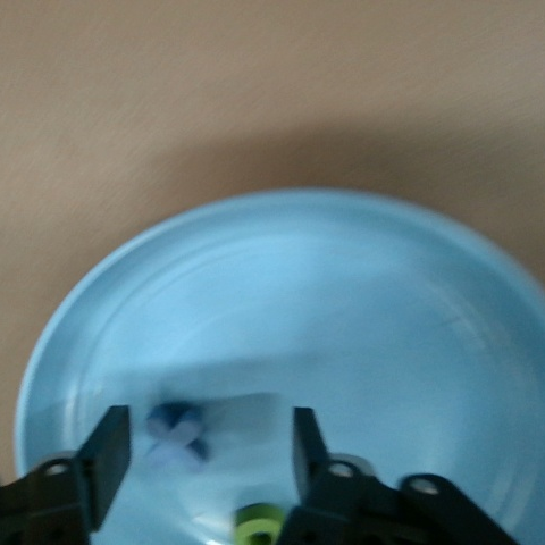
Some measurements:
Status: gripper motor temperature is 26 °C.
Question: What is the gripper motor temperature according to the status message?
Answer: The gripper motor temperature is 26 °C.

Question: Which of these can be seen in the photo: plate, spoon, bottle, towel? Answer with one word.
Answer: Plate

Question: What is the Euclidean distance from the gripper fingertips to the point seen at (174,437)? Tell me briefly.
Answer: 1.5 cm.

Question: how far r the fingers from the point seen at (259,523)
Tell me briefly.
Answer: The point seen at (259,523) is 4.5 cm away.

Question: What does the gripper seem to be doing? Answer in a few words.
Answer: Handling small objects on a plate

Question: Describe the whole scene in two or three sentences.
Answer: A round, light blue plate sits on a plain tan surface. Two black gripper fingers reach over the plate, near a small blue object and a yellow-green object that is partly hidden. The picture is somewhat blurry.

